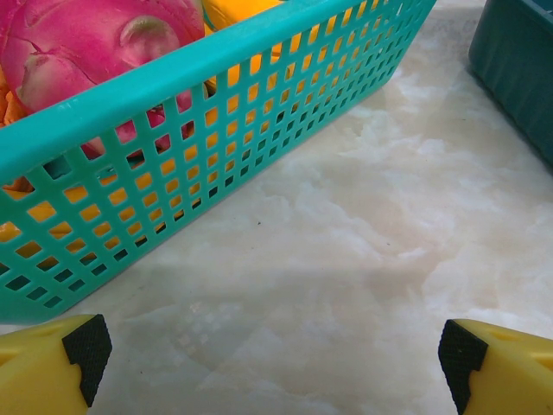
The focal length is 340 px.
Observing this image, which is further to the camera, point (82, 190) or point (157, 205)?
point (157, 205)

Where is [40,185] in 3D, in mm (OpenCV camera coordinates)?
(-63, -7, 91)

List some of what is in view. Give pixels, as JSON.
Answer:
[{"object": "teal mesh basket", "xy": [174, 81]}]

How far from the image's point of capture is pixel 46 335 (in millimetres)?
78

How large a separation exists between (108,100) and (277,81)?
0.08 metres

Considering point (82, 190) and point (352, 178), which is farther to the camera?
point (352, 178)

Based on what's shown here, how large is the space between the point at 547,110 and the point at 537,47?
0.04m

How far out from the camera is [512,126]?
0.757ft

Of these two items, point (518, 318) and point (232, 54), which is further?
point (518, 318)

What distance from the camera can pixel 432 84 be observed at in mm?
264

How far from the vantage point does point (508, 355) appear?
0.07 meters

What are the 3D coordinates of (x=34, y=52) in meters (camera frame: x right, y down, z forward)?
(-0.103, -0.069, 0.147)

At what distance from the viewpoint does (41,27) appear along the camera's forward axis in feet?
0.47

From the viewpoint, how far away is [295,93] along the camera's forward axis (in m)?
0.16

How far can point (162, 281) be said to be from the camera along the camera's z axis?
0.17 meters

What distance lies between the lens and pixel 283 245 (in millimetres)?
178

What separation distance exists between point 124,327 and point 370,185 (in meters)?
0.15

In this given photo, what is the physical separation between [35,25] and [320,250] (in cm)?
16.5
